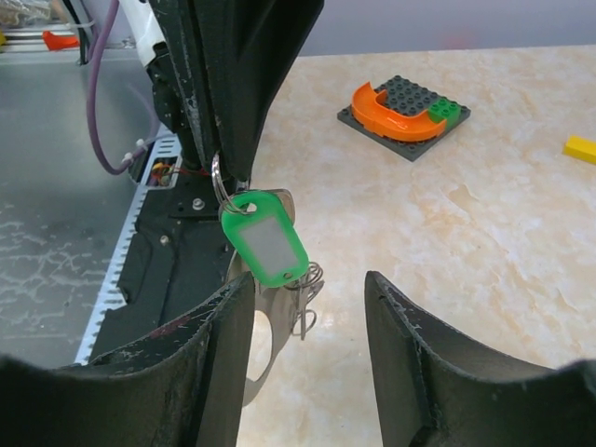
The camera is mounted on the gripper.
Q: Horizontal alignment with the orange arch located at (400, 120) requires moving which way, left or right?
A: right
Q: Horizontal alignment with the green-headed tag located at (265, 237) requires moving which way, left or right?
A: left
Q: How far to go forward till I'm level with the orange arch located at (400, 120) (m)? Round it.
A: 0.34 metres
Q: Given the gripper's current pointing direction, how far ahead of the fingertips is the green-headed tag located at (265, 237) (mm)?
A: 9 millimetres
